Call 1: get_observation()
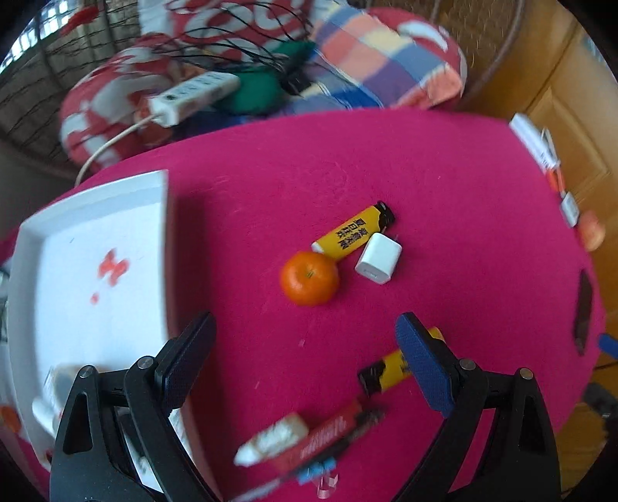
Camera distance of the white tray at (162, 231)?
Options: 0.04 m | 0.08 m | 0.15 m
0.15 m
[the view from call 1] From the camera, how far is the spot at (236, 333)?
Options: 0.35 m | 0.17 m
0.17 m
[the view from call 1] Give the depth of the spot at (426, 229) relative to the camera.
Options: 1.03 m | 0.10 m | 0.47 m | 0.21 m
0.21 m
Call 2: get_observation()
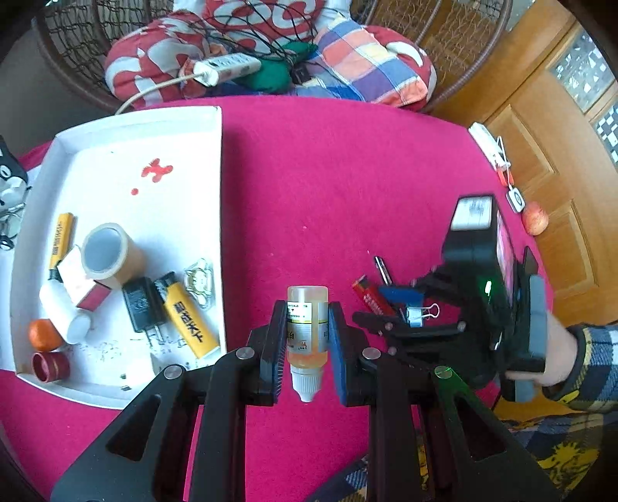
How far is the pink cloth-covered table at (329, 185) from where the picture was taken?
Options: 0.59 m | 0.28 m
0.28 m
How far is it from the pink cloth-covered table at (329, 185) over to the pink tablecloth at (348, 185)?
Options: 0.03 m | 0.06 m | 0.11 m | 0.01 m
0.03 m
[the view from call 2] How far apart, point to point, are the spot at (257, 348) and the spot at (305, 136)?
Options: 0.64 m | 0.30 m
0.30 m
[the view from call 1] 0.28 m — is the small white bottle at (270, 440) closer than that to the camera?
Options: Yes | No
Yes
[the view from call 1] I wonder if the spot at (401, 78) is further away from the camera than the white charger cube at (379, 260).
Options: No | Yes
Yes
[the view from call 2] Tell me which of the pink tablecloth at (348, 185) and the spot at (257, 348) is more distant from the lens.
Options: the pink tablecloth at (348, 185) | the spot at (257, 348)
the pink tablecloth at (348, 185)
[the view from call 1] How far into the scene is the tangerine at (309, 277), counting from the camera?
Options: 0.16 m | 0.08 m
0.16 m
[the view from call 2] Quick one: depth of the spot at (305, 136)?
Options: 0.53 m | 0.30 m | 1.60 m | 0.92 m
0.30 m
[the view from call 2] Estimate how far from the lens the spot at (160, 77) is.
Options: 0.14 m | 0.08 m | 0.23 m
0.23 m
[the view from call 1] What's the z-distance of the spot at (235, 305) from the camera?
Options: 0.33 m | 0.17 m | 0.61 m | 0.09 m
0.17 m
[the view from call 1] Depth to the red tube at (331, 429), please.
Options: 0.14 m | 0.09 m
0.14 m
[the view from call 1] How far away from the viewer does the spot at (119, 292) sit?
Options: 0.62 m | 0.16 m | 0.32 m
0.16 m
